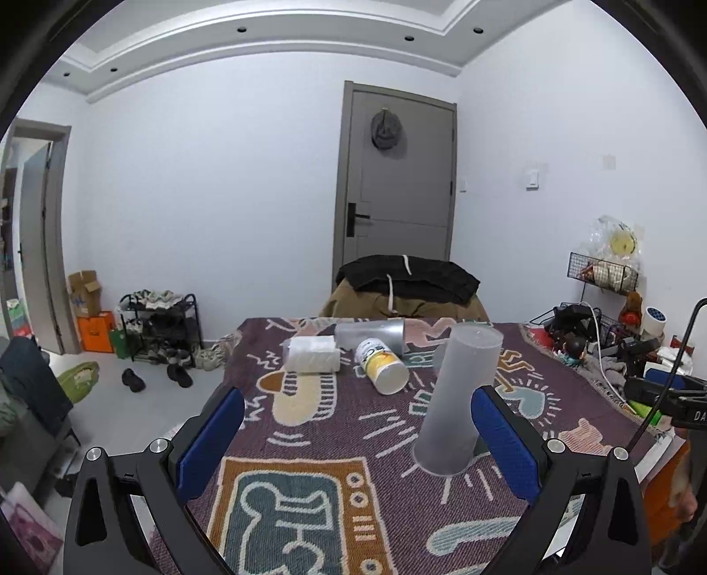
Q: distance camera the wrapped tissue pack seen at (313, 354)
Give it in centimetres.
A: about 48.2 centimetres
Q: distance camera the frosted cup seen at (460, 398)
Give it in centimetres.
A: about 25.8 centimetres
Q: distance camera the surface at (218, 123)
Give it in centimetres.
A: about 139.7 centimetres
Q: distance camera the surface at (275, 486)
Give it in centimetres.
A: about 25.6 centimetres
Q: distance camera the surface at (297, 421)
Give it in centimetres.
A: about 37.3 centimetres
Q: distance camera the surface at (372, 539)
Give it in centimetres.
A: about 19.8 centimetres
